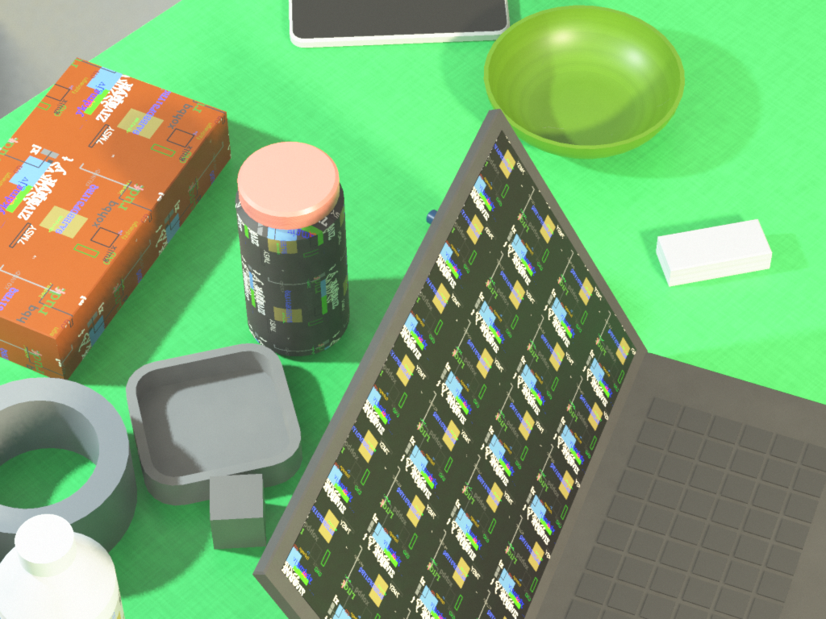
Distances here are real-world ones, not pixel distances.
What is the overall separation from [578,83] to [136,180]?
0.315 meters

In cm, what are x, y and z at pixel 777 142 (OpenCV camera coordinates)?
(24.2, -11.1, 153.5)

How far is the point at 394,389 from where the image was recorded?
119.9 cm

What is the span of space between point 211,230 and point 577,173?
24.3cm

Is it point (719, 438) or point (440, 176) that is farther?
point (440, 176)

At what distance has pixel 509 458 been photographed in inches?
50.43

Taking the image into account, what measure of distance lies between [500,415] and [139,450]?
22.5cm

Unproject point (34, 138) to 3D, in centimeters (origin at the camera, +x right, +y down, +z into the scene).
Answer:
(-24.3, -11.0, 148.0)

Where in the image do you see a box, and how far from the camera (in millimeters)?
[94, 205], 1443 millimeters

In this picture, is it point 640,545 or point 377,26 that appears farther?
point 377,26

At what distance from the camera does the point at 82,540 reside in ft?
3.982

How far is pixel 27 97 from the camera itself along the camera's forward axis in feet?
9.206

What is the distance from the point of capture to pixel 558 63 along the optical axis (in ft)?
5.157

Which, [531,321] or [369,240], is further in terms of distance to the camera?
[369,240]

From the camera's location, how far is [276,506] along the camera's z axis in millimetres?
1355

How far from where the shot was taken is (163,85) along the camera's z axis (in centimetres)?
157.2

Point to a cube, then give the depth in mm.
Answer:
(237,511), 1317 mm

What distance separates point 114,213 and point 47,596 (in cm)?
32.7

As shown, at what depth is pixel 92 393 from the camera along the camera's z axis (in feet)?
4.424
